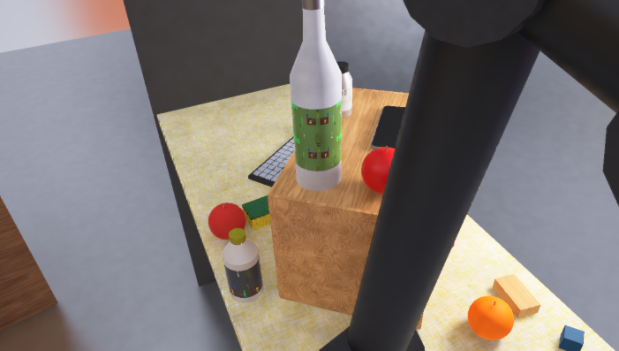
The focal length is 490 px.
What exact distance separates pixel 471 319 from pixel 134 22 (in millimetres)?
1175

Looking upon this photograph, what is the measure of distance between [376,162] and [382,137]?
169 millimetres

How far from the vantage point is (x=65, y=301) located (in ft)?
6.579

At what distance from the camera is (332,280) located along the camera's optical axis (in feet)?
2.819

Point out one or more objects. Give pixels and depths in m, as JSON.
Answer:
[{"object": "block", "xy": [571, 339], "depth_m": 0.812}, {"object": "bottle", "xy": [242, 267], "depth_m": 0.873}]

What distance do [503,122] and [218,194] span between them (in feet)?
3.016

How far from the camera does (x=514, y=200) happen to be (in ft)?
8.000

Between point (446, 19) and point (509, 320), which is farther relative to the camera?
point (509, 320)

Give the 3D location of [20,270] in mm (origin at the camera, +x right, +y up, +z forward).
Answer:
(-1120, -366, 1827)

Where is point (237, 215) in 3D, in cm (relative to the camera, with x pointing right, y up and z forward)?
(-15.7, -8.6, 104.1)

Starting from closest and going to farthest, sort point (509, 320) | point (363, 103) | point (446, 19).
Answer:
point (446, 19), point (509, 320), point (363, 103)

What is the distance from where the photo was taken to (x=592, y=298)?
1.941 metres

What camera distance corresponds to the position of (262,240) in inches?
42.16

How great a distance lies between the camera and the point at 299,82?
0.690m

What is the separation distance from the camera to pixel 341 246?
0.802 m

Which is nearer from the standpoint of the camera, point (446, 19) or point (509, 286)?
point (446, 19)

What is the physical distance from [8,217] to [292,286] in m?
1.328

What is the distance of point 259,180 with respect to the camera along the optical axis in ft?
4.052
